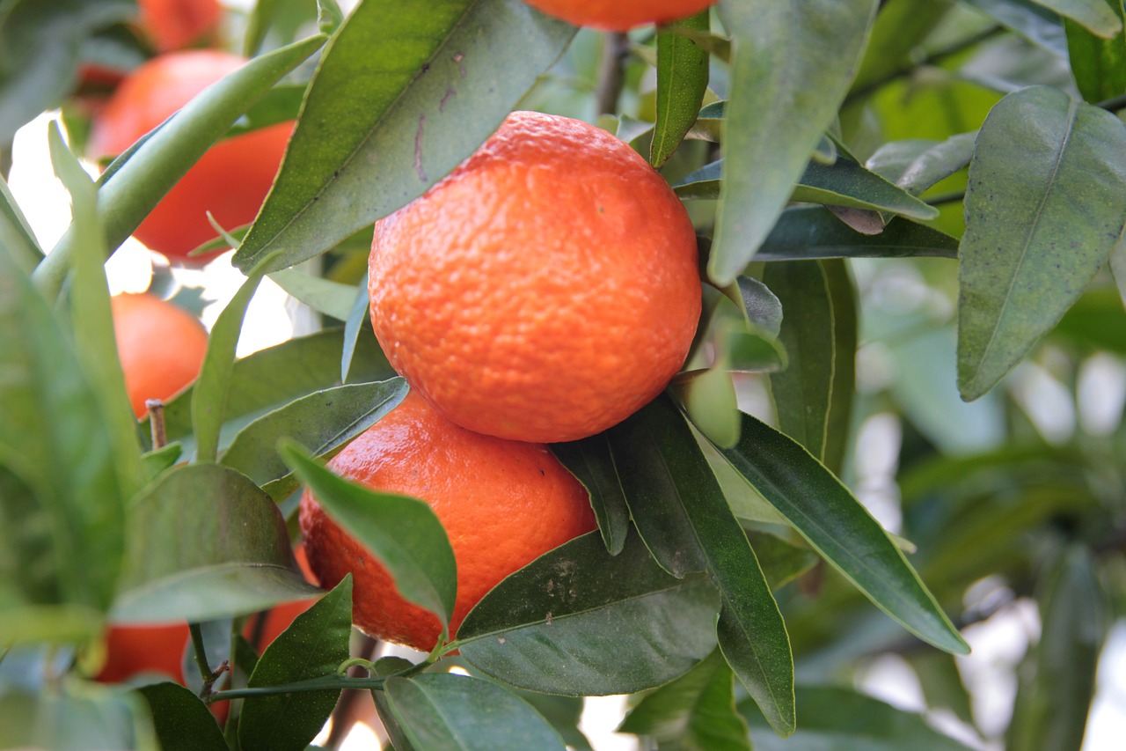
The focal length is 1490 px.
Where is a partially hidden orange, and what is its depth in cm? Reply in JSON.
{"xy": [539, 283], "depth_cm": 27.5}
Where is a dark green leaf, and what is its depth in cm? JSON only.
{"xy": [705, 546], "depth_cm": 29.8}
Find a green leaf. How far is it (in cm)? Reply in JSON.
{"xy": [98, 317], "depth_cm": 24.2}
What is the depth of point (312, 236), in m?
0.284
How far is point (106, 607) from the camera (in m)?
0.231
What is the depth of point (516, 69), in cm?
28.0
